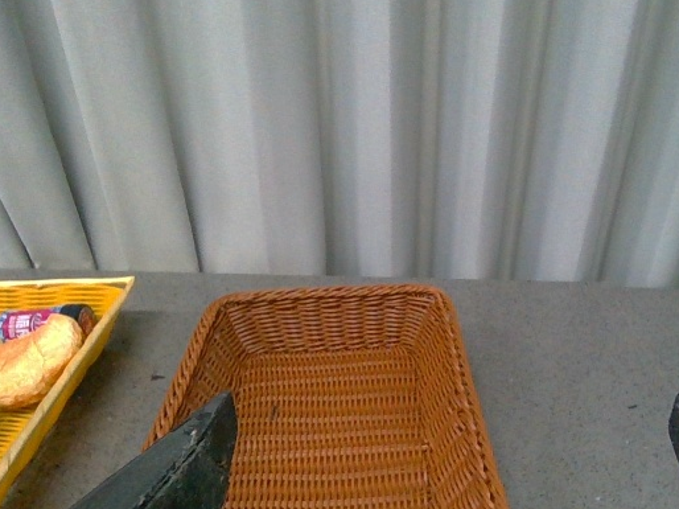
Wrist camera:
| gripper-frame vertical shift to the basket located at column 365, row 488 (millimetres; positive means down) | 261 |
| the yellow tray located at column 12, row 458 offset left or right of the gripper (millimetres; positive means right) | -288 |
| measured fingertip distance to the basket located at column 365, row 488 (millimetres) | 325 |
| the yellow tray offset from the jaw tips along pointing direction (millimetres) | 187 |
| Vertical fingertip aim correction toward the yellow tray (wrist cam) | down |
